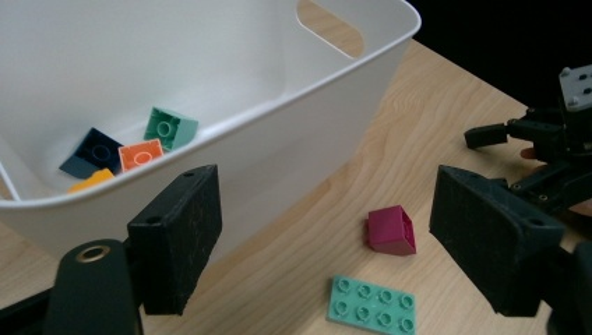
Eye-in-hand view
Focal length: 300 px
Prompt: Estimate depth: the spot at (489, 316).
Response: Around 23.8 centimetres

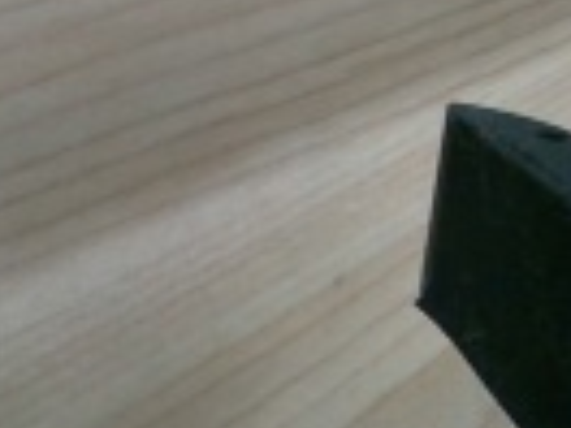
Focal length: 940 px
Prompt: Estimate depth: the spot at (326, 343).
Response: Around 13.6 centimetres

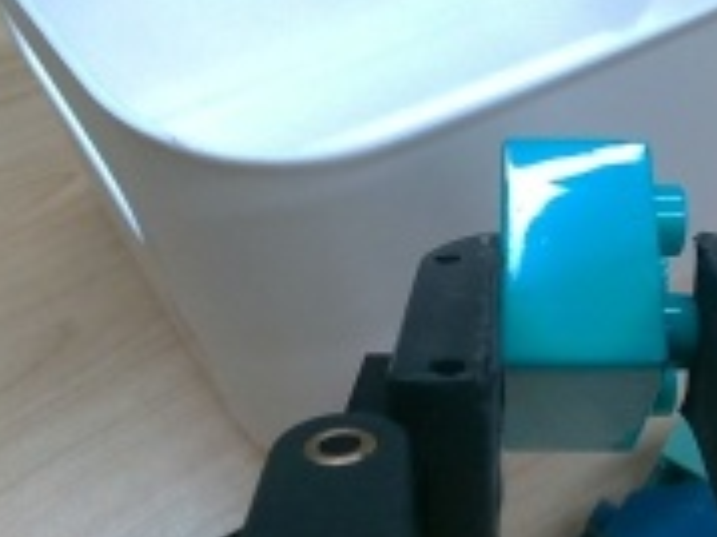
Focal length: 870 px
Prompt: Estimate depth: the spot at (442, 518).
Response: Around 7.8 centimetres

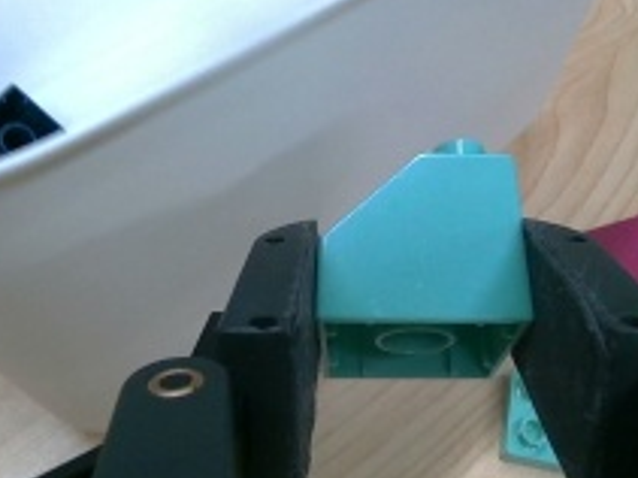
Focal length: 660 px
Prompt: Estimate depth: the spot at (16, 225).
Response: Around 10.8 centimetres

